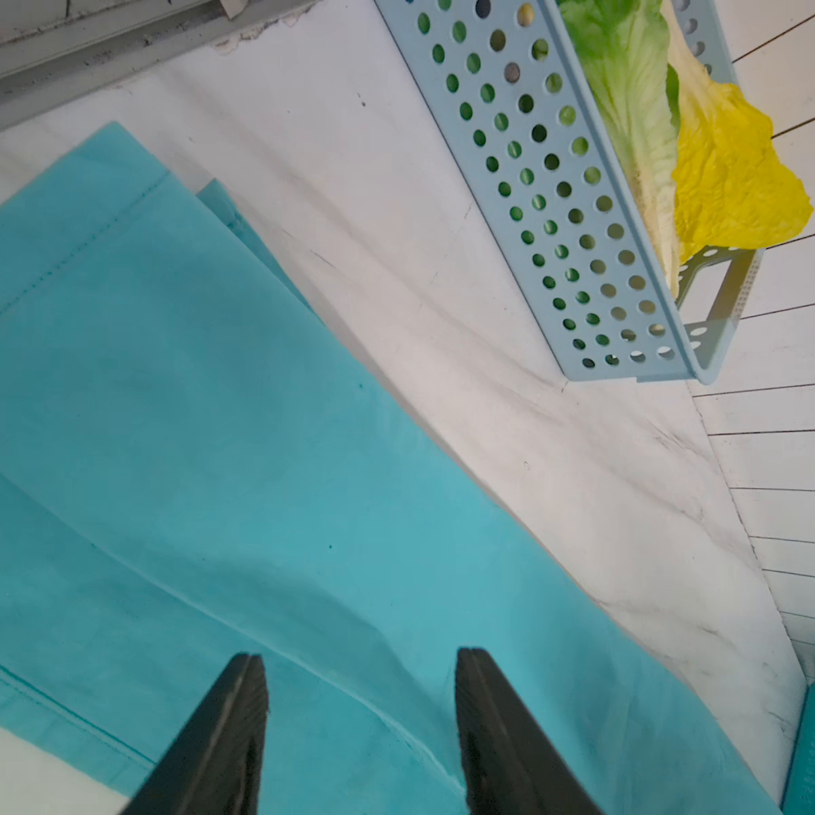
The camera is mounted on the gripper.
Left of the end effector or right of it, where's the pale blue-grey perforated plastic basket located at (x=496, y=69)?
Right, as far as I can tell.
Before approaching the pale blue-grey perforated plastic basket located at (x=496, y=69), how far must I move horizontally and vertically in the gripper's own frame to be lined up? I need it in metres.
It's 0.074 m right and 0.126 m up in the gripper's frame.
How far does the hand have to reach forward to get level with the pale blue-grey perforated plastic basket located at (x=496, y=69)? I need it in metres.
I'd say 0.212 m.
